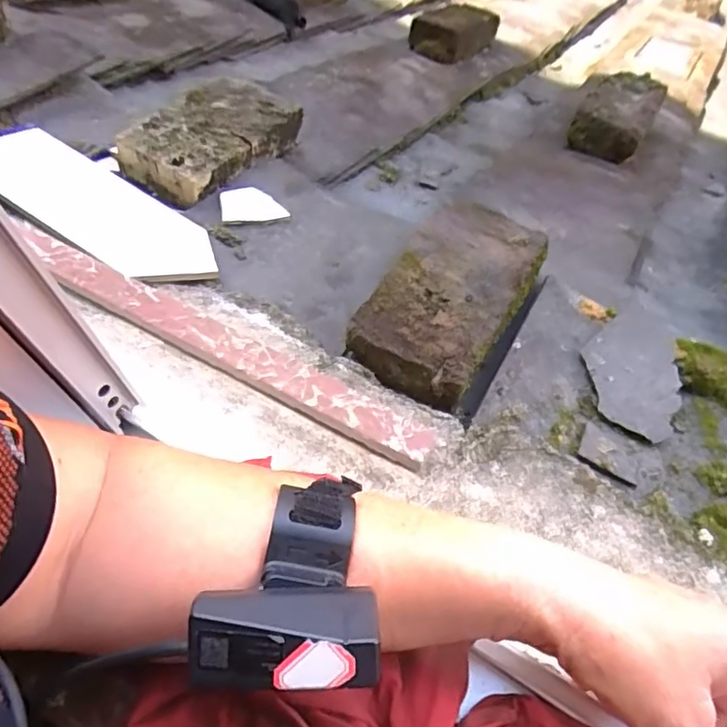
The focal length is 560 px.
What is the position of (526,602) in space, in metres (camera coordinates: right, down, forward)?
(0.067, 0.098, 0.230)

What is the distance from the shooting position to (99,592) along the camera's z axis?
0.24m

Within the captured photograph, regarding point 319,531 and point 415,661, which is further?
point 415,661

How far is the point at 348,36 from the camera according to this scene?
4.515 feet

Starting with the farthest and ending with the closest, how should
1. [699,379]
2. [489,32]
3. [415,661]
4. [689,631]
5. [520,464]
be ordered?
[489,32] > [699,379] > [520,464] > [415,661] > [689,631]

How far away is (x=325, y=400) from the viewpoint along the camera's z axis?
0.44m

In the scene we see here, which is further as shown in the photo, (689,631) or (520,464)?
(520,464)

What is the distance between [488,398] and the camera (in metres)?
0.47

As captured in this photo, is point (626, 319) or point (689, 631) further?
point (626, 319)

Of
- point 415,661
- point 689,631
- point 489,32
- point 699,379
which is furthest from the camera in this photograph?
point 489,32

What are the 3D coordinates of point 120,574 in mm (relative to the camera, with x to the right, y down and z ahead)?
(-102, 88, 235)

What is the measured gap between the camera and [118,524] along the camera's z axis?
0.24 metres

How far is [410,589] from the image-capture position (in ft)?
0.78

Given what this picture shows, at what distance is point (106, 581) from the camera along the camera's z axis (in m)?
0.24

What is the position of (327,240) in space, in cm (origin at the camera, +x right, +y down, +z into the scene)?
(-4.1, -13.8, 63.1)

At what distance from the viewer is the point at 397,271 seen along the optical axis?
0.52 metres

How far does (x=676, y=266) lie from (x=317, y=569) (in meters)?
0.74

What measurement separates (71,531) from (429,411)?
287 mm

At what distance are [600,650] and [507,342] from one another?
12.79 inches

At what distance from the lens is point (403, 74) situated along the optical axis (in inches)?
41.25

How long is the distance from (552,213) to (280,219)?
0.35 m

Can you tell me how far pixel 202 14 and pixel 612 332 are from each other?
1005mm

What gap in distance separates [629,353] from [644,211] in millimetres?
401
